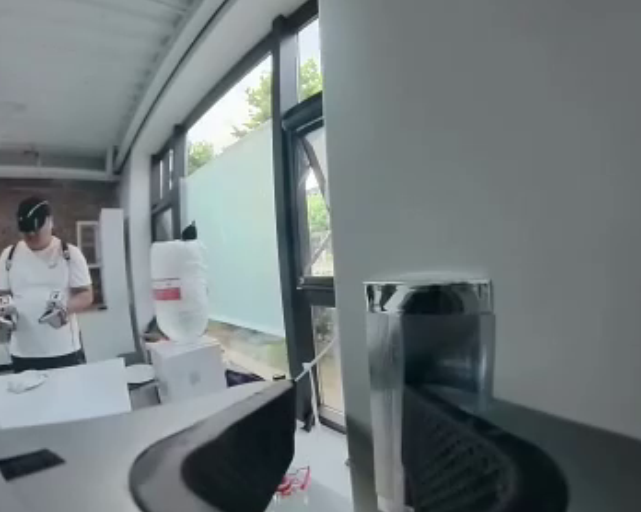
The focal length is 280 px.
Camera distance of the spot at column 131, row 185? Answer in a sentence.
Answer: The distance between the camera and the spot at column 131, row 185 comes out to 9.8 ft.
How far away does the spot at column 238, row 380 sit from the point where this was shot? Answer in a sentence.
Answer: Measured from the camera, the spot at column 238, row 380 is 5.4 ft away.
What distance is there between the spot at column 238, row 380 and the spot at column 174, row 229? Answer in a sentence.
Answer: The straight-line distance between the spot at column 238, row 380 and the spot at column 174, row 229 is 5.4 ft.
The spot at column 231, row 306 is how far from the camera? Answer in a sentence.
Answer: The z-distance from the camera to the spot at column 231, row 306 is 6.5 ft.
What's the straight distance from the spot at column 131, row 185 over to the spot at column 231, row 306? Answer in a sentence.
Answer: Measured point to point, the spot at column 131, row 185 and the spot at column 231, row 306 are 7.5 ft apart.
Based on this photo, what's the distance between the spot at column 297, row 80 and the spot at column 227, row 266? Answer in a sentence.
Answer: The distance from the spot at column 297, row 80 to the spot at column 227, row 266 is 4.3 ft.
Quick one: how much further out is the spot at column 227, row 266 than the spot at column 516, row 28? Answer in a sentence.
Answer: The spot at column 227, row 266 is more remote from the camera than the spot at column 516, row 28 by 6.1 ft.
